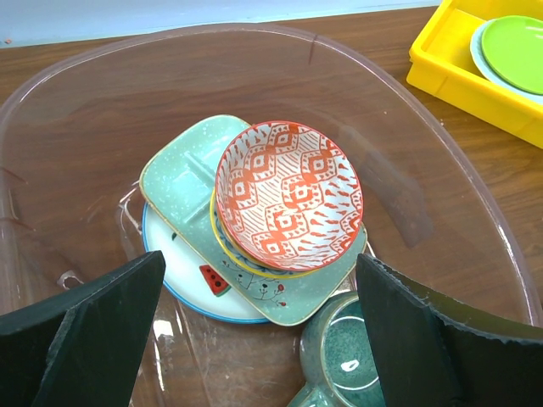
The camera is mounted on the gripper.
Which is nearer to bumping into the bottom border of the picture: the watermelon slice at pixel (219, 287) or the teal mug at pixel (338, 366)? the teal mug
If we keep only the pixel columns to the left of the teal mug at pixel (338, 366)'s center, is the watermelon slice at pixel (219, 287)'s center kept? yes
Picture this frame reflected across its vertical center line. On which side of the teal mug at pixel (338, 366), right or left, does the watermelon slice at pixel (219, 287) land? right
